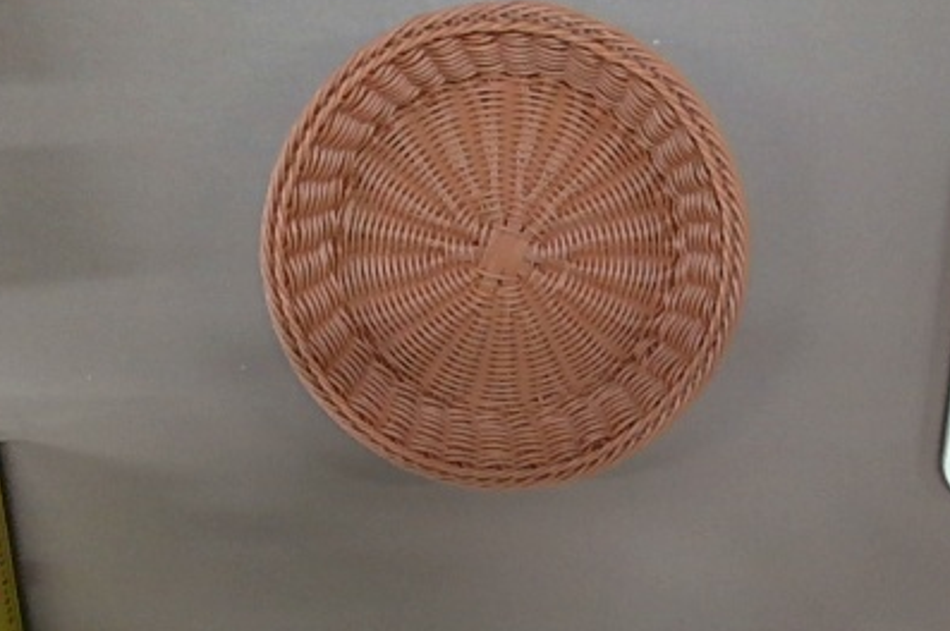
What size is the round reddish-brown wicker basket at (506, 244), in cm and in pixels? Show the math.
True size ≈ 29.0 cm
Edges: (333, 417), (675, 75)
Size in pixels = √((675 - 333)² + (417 - 75)²) = 484 px
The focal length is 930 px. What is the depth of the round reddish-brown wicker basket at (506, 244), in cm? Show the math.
Depth = focal length · true size / size in pixels = 930 · 29.0 / 484 = 55.7 cm
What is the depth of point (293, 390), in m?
0.63
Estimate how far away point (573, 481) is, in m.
0.66
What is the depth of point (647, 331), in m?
0.61
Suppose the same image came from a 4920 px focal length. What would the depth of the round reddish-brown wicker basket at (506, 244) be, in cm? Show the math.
Depth = focal length · true size / size in pixels = 4920 · 29.0 / 484 = 294.8 cm
